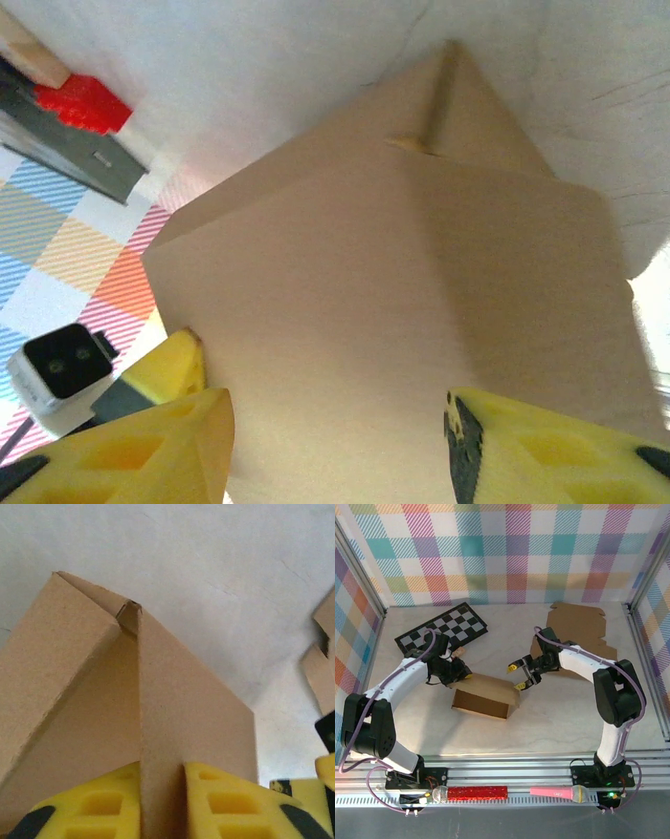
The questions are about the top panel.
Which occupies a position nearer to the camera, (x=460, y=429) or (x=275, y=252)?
(x=460, y=429)

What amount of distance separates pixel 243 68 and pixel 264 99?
0.017m

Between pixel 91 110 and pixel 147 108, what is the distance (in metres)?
0.035

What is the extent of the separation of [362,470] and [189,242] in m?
0.113

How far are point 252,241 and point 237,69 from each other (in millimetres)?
78

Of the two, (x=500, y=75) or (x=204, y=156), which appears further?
(x=204, y=156)

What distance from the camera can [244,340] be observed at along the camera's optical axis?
0.170m

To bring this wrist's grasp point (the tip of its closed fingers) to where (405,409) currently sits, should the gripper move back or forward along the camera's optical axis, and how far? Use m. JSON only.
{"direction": "forward", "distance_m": 0.024}

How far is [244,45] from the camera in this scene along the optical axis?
15.3 centimetres

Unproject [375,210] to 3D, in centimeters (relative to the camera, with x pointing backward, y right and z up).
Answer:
(-10.0, 1.1, 1.0)

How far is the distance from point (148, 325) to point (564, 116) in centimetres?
65.7

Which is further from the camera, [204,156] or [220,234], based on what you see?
[204,156]

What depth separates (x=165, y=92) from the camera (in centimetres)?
22.5

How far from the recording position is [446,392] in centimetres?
10.5

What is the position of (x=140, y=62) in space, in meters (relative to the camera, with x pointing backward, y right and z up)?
(-0.207, -0.097, 0.097)

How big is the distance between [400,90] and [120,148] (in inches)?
13.53

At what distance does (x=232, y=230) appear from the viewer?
0.490 feet

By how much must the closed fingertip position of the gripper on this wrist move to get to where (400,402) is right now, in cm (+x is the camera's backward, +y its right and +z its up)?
(-2.4, 1.9, -0.7)

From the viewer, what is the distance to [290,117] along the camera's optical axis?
0.186 metres

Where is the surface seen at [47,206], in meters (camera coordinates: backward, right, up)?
(-0.594, -0.412, 0.067)

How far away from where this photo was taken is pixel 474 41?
10.5 cm

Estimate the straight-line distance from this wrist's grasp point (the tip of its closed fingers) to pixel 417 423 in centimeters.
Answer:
3.5

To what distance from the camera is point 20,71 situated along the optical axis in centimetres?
26.8

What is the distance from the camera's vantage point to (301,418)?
0.523 feet

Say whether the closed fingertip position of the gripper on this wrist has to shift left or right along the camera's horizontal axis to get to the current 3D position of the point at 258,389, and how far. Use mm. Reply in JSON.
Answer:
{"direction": "left", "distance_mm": 32}

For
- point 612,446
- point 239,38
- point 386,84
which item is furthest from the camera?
point 239,38

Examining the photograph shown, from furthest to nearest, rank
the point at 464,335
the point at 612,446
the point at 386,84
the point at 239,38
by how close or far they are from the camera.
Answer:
1. the point at 239,38
2. the point at 386,84
3. the point at 464,335
4. the point at 612,446
